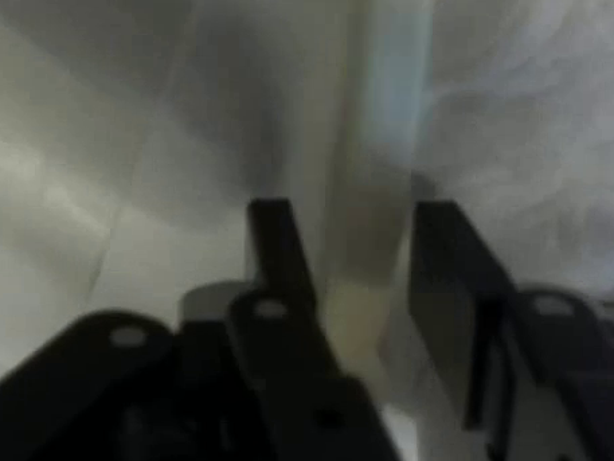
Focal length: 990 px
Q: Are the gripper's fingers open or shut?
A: Open, with a gap between them
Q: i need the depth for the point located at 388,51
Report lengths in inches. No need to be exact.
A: 6
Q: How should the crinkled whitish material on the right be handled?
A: Handle it gently, since it looks thin and could tear or snag.
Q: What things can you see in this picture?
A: A black two-fingered gripper, a blurry pale strip-like object between its fingers, a light panelled surface, and some crinkled whitish material on the right.
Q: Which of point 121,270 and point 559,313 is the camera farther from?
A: point 121,270
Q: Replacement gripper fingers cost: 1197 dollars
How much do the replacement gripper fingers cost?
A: The replacement gripper fingers cost 1197 dollars.
